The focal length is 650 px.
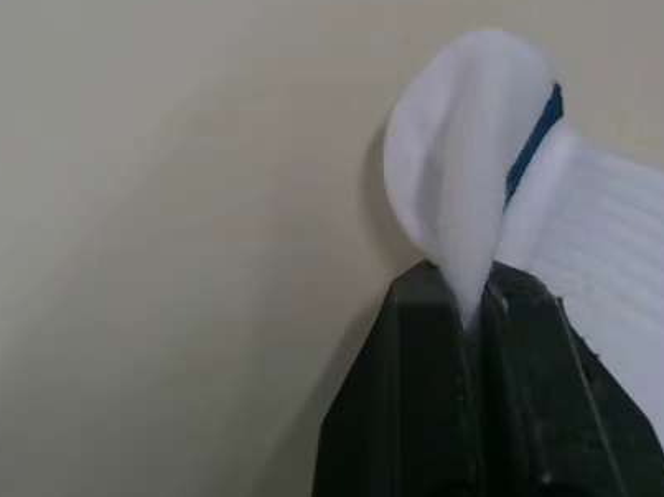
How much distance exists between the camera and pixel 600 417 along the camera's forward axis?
6.1 centimetres

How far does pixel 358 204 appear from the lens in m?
0.112

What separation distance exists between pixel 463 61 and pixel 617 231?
1.45 inches

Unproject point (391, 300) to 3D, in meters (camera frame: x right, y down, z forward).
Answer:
(0.007, 0.006, 0.073)

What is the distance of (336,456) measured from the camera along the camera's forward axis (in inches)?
2.48

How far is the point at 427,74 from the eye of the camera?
103mm

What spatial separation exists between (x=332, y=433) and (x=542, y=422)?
0.020 metres

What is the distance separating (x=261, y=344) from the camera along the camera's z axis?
4.17 inches

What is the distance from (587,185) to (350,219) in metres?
0.039

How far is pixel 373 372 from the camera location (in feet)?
0.223

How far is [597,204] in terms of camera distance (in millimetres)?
99

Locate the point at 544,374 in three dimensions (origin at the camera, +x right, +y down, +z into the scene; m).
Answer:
(0.021, 0.013, 0.064)

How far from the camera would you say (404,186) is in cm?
9.9

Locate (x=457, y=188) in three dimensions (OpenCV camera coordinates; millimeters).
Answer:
(18, -9, 93)

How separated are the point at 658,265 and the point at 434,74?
47mm

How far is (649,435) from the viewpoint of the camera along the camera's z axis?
6.0 centimetres
